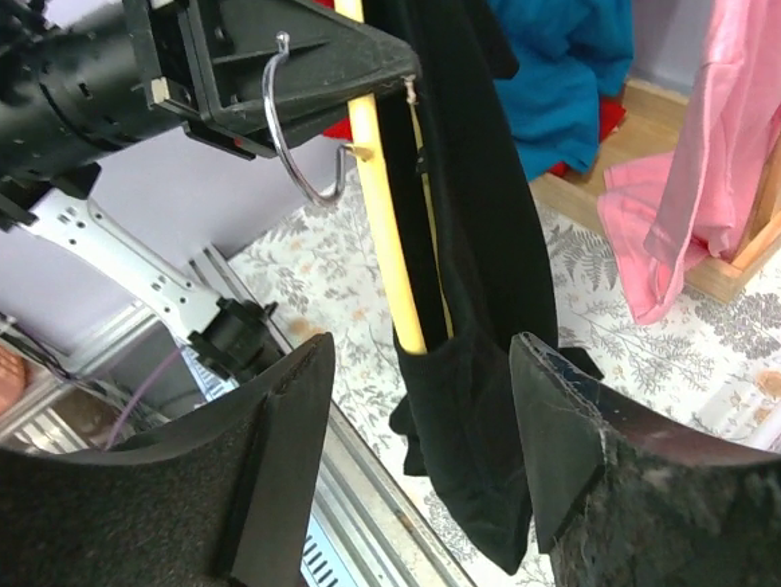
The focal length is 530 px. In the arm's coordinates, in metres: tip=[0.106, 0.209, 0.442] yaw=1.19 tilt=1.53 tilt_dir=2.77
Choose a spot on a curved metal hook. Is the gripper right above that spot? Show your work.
Curved metal hook: pixel (269, 96)
Going straight down, the gripper lands at: (551, 576)
Offset right in the image: about -0.055 m
Offset up in the image: about 0.104 m
Image right, in the arm's axes = (cos(yaw), sin(yaw)) = (cos(1.19), sin(1.19)) = (0.372, 0.928)
Image up, in the arm's axes = (-sin(yaw), cos(yaw)) = (-0.928, 0.372)
Move = offset right * image right + offset up * image up = -0.055 * (0.372, 0.928) + 0.104 * (-0.928, 0.372) = (-0.117, -0.012) m
Target = tip + move = (0.106, 0.209) + (-0.117, -0.012) = (-0.011, 0.197) m
Length of the move = sqrt((-0.117)^2 + (-0.012)^2) = 0.118 m
Lined up (within 0.02 m)? 0.118 >= 0.02, so no
